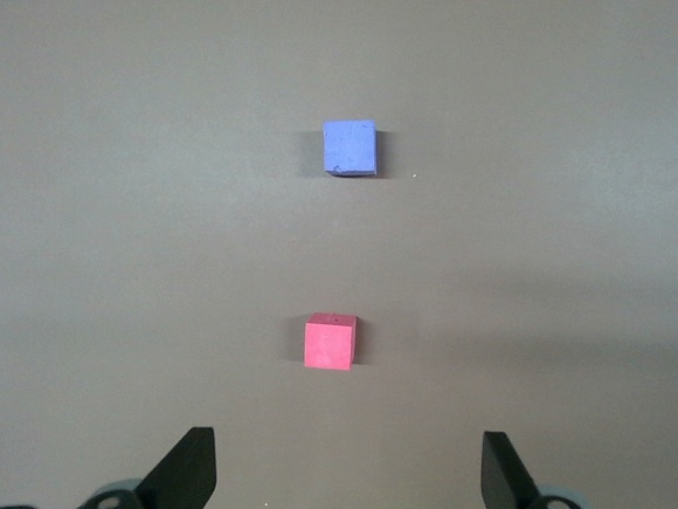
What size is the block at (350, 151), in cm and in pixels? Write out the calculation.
True size ≈ 6.4 cm
Edges: (350, 121), (350, 176)
Size in the image = 176 - 121 = 55 px
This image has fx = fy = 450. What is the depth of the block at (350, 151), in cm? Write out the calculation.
Depth = focal length * true size / size in the image = 450 * 6.4 / 55 = 52.4 cm
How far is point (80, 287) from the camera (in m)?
0.644
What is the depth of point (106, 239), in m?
0.632
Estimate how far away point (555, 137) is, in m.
0.589
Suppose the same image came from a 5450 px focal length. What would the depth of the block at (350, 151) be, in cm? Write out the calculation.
Depth = focal length * true size / size in the image = 5450 * 6.4 / 55 = 634.2 cm
